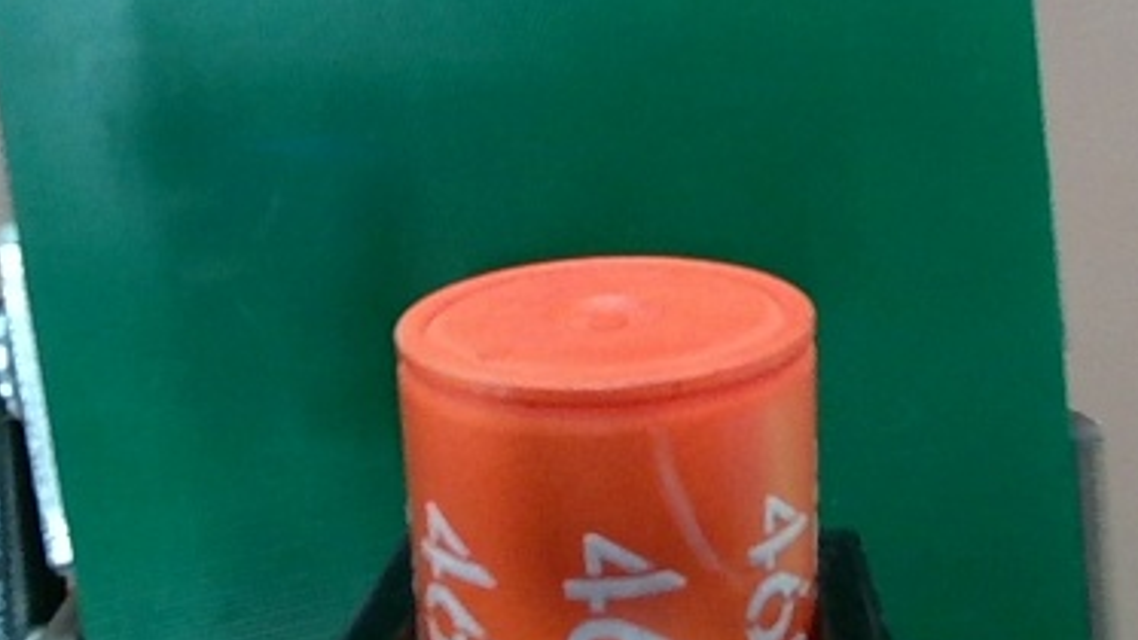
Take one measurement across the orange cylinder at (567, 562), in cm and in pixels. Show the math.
Real size ~ 4.1 cm
Endpoints: (415, 566), (814, 557)
Size in the image = sqrt((814 - 415)**2 + (566 - 557)**2) = 399 px
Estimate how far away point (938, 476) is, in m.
0.19
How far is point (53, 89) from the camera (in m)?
0.15
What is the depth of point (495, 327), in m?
0.12
